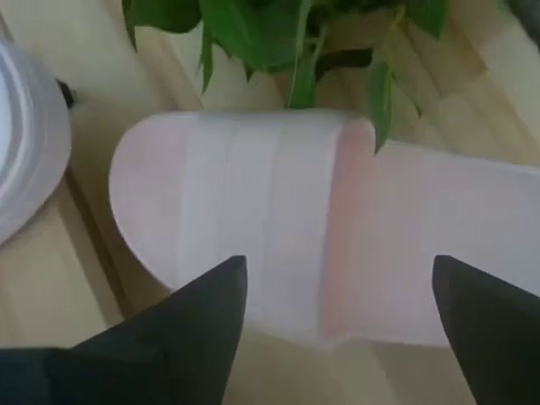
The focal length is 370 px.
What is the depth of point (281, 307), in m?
0.14
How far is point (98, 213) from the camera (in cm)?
22.1
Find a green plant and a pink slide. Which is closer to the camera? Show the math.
Green plant: at (270, 32), depth ≈ 12.1 cm
Pink slide: at (262, 186), depth ≈ 14.3 cm
Compare the depths: 12.1 < 14.3
Answer: green plant
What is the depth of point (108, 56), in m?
0.23
